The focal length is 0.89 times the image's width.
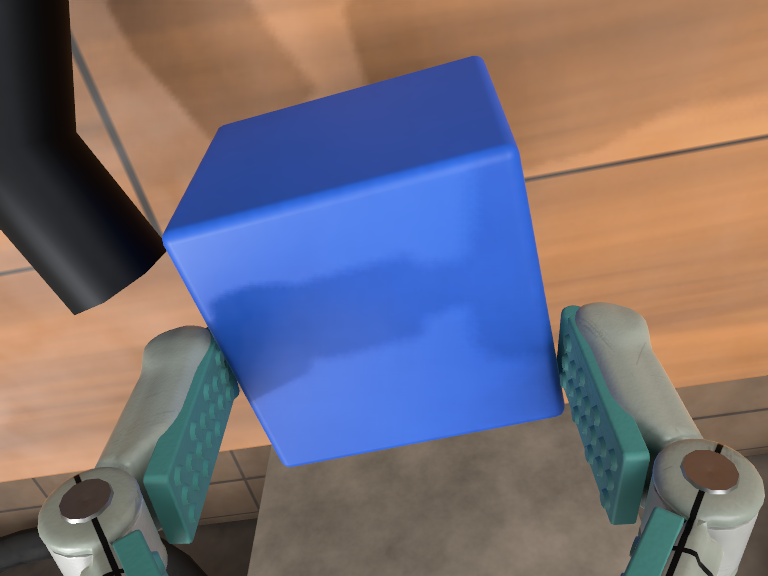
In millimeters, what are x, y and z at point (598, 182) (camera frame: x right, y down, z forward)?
(59, -29, 190)

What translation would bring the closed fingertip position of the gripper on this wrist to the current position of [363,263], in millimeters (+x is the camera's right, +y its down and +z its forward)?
(-5, -17, -14)

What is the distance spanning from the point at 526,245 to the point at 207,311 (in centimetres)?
5.1

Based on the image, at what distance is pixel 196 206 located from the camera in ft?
0.35

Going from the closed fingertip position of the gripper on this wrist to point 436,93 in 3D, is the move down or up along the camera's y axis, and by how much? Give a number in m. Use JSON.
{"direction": "up", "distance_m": 0.047}

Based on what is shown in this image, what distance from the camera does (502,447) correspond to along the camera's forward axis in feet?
3.81

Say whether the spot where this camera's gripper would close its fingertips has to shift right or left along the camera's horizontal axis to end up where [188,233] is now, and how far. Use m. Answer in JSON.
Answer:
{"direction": "left", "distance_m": 0.031}

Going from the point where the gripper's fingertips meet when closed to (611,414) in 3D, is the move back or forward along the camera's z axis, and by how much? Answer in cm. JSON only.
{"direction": "back", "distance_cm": 2.3}

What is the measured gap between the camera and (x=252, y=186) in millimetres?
108

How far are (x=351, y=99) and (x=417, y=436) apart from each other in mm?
64

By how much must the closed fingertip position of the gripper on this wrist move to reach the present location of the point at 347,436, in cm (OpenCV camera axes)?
(-0.8, 1.4, 0.7)

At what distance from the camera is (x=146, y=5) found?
16.4 centimetres

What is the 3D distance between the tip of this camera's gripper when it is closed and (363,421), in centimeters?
1.3

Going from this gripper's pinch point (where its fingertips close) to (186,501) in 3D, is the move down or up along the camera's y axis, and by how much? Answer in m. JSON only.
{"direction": "down", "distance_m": 0.017}

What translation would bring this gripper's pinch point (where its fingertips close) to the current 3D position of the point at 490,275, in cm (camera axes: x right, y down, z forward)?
(1.5, -1.5, -1.3)

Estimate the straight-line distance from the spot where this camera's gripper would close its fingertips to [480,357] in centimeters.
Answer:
1.5

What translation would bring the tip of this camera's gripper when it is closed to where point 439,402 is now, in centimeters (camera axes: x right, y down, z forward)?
(0.8, 0.7, 0.2)

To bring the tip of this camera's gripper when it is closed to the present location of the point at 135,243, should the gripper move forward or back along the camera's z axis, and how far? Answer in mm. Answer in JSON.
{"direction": "forward", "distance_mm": 23}

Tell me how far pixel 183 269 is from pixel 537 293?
0.182 ft

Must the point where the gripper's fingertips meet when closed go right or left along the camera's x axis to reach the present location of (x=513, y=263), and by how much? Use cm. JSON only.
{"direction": "right", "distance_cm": 1.8}
